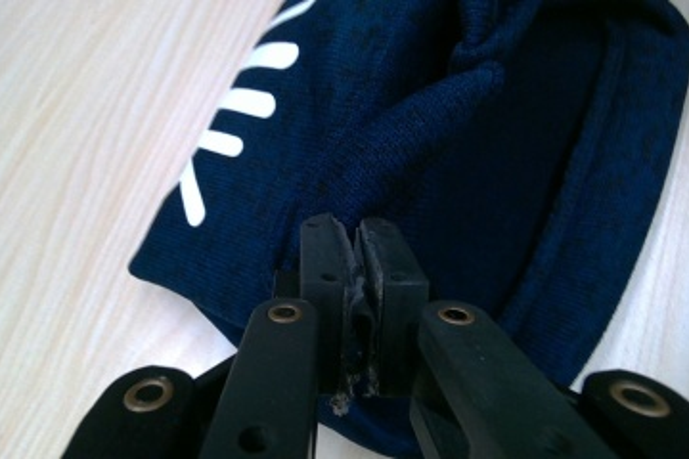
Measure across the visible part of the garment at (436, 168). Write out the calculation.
True size ~ 18.6 cm
Edges: (201, 139), (656, 197)
Size in the image = sqrt((656 - 201)**2 + (197 - 139)**2) = 459 px
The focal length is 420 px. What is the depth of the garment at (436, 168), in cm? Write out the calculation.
Depth = focal length * true size / size in the image = 420 * 18.6 / 459 = 17.0 cm
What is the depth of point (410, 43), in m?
0.143
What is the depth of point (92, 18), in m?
0.302
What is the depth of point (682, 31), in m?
0.178
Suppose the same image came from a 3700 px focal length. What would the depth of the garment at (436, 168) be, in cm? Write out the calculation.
Depth = focal length * true size / size in the image = 3700 * 18.6 / 459 = 149.9 cm
